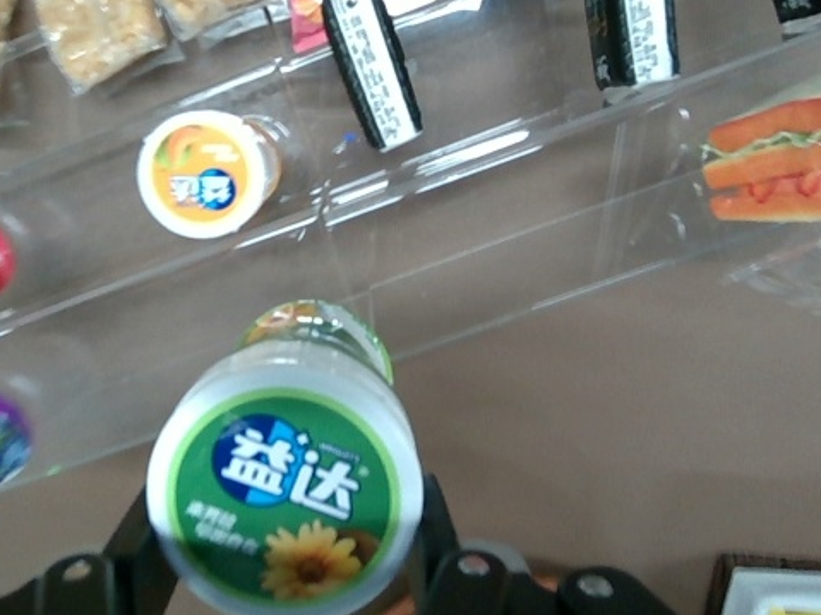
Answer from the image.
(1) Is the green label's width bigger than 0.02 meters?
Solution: Yes
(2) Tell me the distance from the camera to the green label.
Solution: Approximately 0.126 meters
